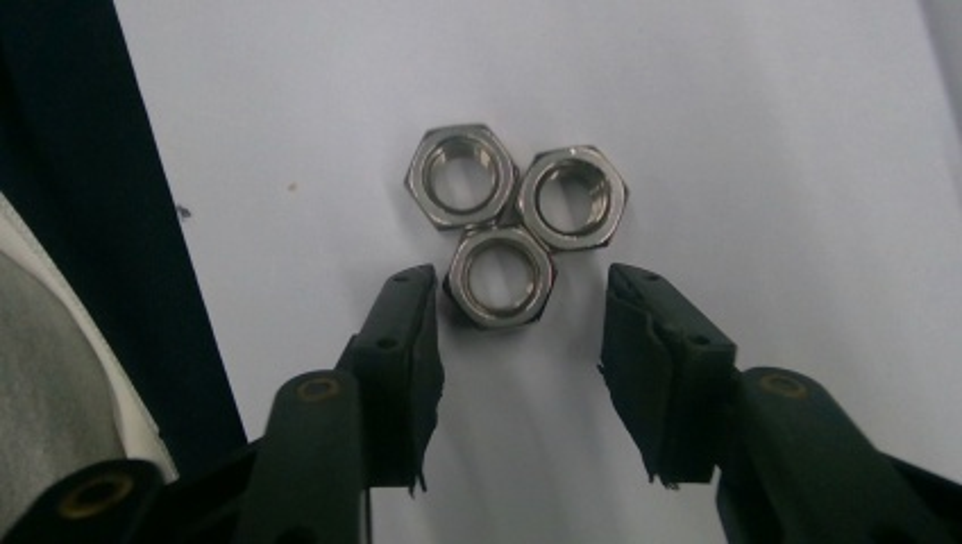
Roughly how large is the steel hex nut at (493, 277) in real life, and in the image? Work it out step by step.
Physical span: about 2.3 cm
Endpoints: (448, 277), (554, 277)
Span in pixels = 554 - 448 = 106 px
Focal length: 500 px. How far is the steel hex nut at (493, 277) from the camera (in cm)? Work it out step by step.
Depth = focal length * physical span / span in pixels = 500 * 2.3 / 106 = 10.8 cm
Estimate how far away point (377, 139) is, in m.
0.110
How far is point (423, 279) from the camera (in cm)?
9.3
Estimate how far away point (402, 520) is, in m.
0.111
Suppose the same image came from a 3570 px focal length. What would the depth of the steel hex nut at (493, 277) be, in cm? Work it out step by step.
Depth = focal length * physical span / span in pixels = 3570 * 2.3 / 106 = 77.5 cm
